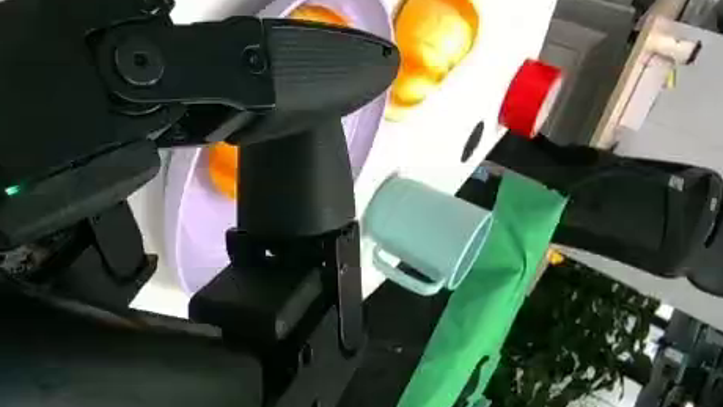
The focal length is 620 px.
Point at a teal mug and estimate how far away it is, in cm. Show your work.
Position in the image: (414, 234)
Opposite edges: (399, 284), (439, 192)
Size in the image = √((439 - 399)² + (284 - 192)²) = 100 px
True size ≈ 9.4 cm
Depth = focal length × true size / size in the image = 620 × 9.4 / 100 = 58.3 cm
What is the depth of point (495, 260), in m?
1.120
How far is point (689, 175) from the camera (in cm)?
142.1
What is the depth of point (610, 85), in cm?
218.4
